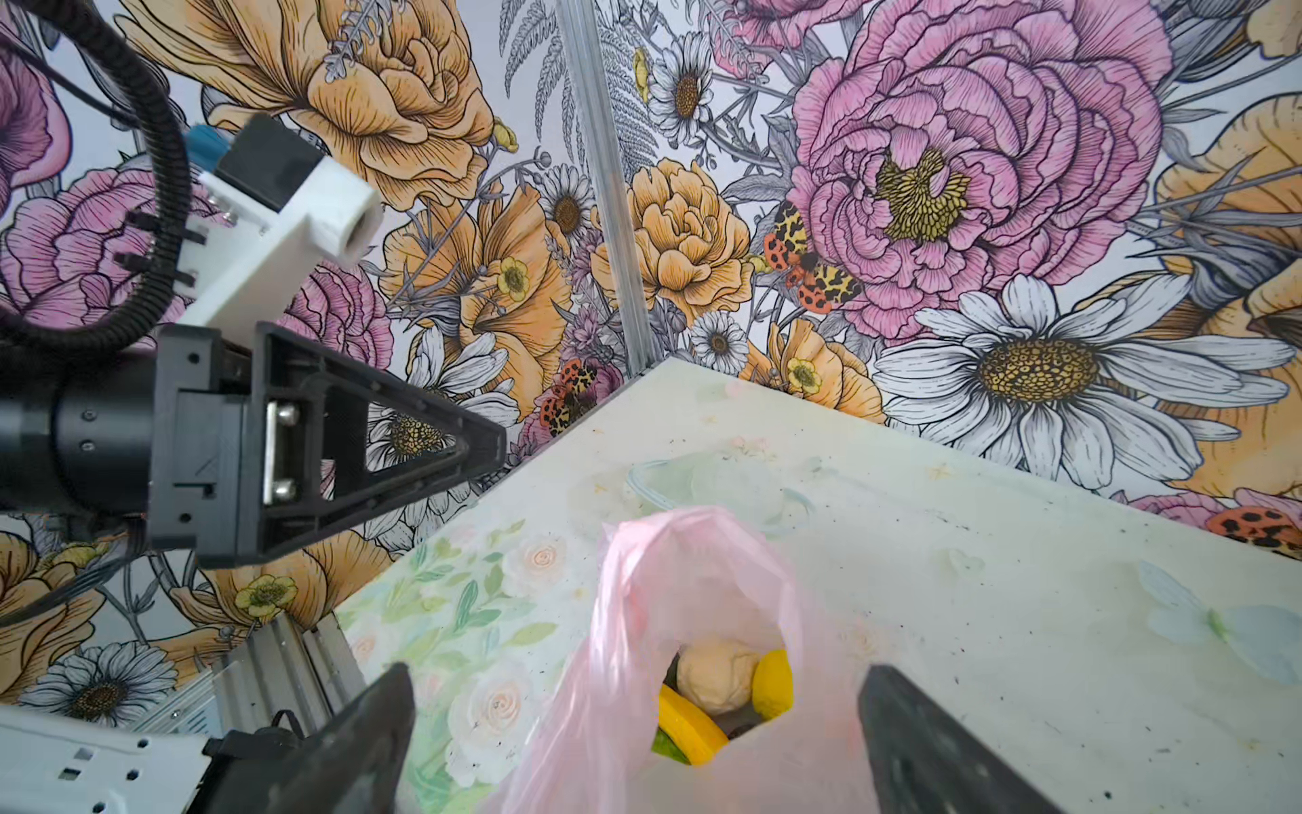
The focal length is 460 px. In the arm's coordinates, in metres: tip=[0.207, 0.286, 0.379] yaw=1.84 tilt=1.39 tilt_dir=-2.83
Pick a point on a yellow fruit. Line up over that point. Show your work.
Yellow fruit: pixel (689, 727)
Going straight down, the gripper lands: below the image
Offset right in the image ≈ -0.013 m
Offset up in the image ≈ 0.112 m
Image right, in the arm's axes = (cos(yaw), sin(yaw)) = (cos(1.84), sin(1.84)) = (-0.266, 0.964)
Image up, in the arm's axes = (-sin(yaw), cos(yaw)) = (-0.964, -0.266)
Move = offset right × image right + offset up × image up = -0.013 × (-0.266, 0.964) + 0.112 × (-0.964, -0.266) = (-0.105, -0.042) m
Target = tip + move = (0.207, 0.286) + (-0.105, -0.042) = (0.102, 0.244) m
Distance to move = √((-0.105)² + (-0.042)²) = 0.113 m
Lined up before the move (within 0.02 m)? 0.113 ≥ 0.02, so no
